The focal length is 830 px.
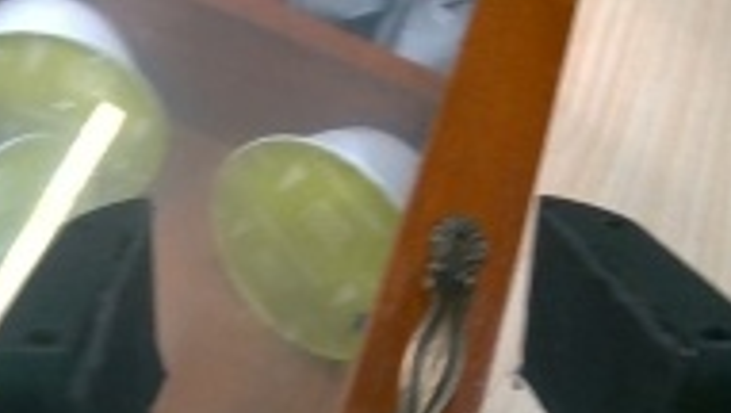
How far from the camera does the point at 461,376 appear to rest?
0.467 ft

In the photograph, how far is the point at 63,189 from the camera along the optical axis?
147mm

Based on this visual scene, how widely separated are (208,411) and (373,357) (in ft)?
0.094

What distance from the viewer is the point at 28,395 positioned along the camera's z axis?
70 millimetres

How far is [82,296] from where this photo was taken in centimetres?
8.0

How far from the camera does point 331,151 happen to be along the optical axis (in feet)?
0.548

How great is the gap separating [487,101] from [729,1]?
0.582 feet

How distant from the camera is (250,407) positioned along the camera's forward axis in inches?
5.32

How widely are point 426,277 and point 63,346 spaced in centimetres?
8.5

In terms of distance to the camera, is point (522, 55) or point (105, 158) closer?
point (105, 158)

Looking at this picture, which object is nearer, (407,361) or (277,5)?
(407,361)

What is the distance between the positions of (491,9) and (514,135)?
0.034 meters

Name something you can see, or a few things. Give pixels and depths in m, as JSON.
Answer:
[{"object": "wooden box", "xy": [526, 1], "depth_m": 0.191}]

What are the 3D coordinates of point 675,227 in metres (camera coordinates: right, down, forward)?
(0.090, 0.006, 0.257)

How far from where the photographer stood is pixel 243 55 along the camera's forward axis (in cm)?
17.3

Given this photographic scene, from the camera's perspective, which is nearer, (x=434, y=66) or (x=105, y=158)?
(x=105, y=158)

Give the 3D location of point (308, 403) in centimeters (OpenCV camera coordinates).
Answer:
(-1.0, 3.4, 14.5)

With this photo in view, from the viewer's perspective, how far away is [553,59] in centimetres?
18.4
